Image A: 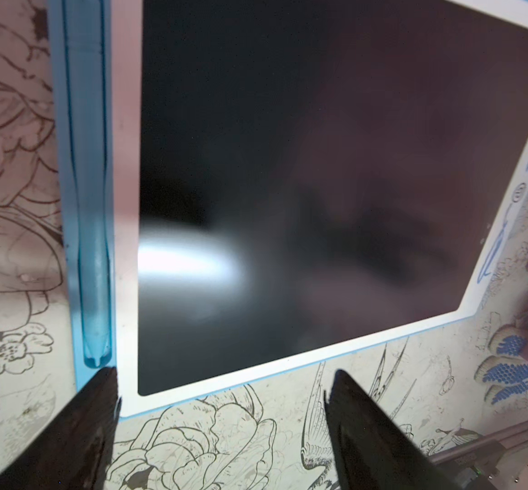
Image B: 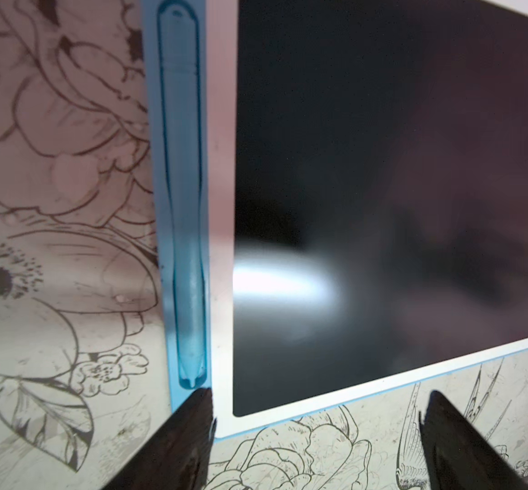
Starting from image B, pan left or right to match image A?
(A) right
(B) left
(A)
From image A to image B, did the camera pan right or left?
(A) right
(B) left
(B)
